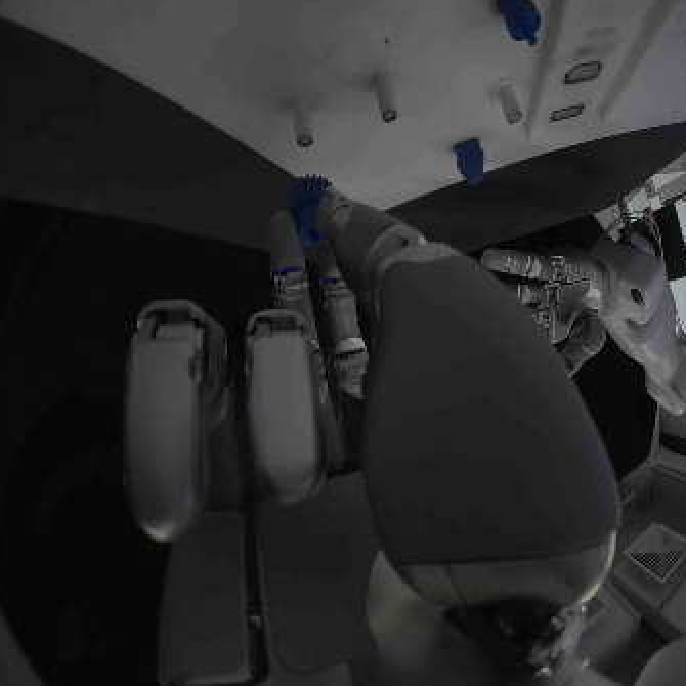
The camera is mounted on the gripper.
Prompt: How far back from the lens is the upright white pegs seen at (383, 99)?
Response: 10.2cm.

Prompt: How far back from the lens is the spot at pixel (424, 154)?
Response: 17.2cm.

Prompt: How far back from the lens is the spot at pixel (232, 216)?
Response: 19.8cm.

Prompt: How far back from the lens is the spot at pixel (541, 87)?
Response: 9.6cm.

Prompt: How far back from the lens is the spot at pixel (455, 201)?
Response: 27.4cm.

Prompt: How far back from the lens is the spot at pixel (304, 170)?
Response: 16.5cm.

